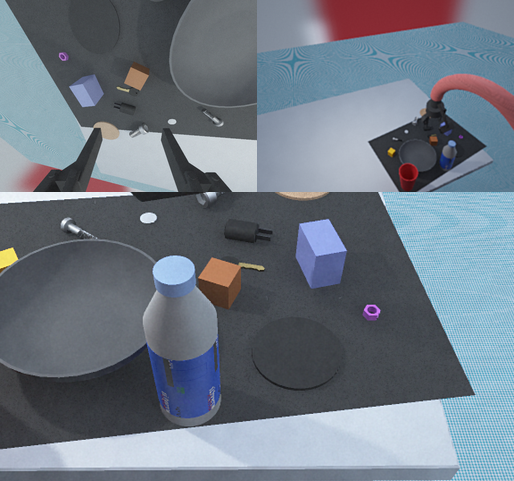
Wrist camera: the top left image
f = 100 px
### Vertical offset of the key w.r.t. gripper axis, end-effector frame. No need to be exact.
2 millimetres up.

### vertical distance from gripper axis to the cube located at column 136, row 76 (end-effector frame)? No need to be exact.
48 millimetres up.

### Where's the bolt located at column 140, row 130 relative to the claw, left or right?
Right.

